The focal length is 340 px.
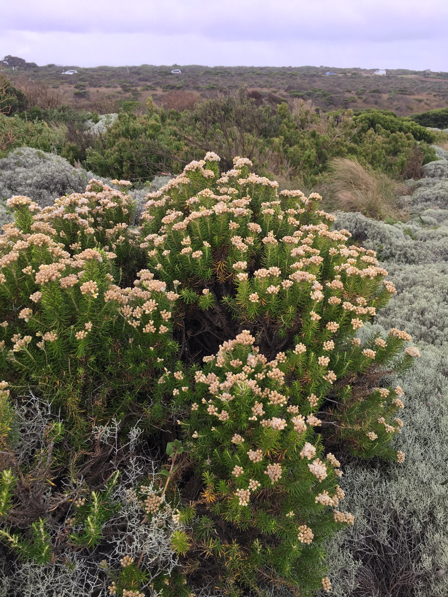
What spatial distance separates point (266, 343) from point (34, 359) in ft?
5.12

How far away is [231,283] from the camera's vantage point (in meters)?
2.78

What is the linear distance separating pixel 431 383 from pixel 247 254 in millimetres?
2258

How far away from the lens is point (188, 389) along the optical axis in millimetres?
2127

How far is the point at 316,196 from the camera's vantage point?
128 inches

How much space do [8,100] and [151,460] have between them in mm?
14151

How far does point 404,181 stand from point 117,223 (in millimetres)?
9477

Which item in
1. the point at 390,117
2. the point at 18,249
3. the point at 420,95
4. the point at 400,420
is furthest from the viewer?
the point at 420,95

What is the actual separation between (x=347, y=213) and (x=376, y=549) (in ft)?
19.7

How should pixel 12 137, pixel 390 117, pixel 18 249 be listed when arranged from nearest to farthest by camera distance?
pixel 18 249, pixel 12 137, pixel 390 117

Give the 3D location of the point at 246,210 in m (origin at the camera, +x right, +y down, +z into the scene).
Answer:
(0.19, -0.73, 2.81)

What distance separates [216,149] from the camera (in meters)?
7.21

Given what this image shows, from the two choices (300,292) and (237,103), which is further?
(237,103)

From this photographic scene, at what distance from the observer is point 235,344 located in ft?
6.76

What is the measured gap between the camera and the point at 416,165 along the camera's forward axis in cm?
1045

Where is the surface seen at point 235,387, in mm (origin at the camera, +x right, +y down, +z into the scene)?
(62, 461, 1776)

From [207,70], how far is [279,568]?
7247 cm

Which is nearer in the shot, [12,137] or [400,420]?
[400,420]

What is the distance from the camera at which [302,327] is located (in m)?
2.30

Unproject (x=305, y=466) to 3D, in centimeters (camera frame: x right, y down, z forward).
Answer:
(41, 84, 171)

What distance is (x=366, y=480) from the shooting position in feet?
8.23

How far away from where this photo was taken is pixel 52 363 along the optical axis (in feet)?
6.34

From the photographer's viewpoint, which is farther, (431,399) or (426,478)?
(431,399)
